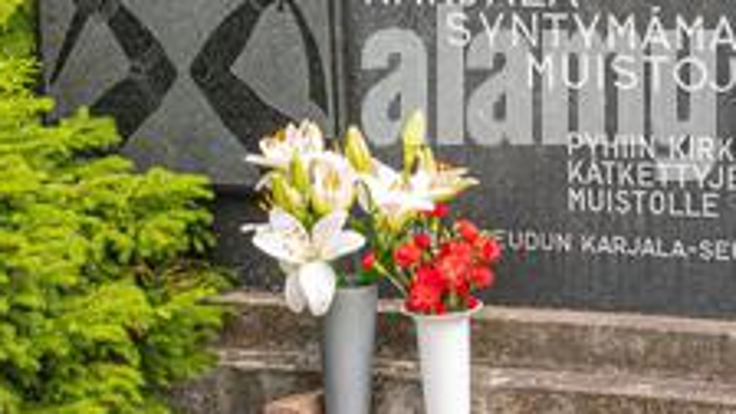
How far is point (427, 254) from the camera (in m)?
5.652
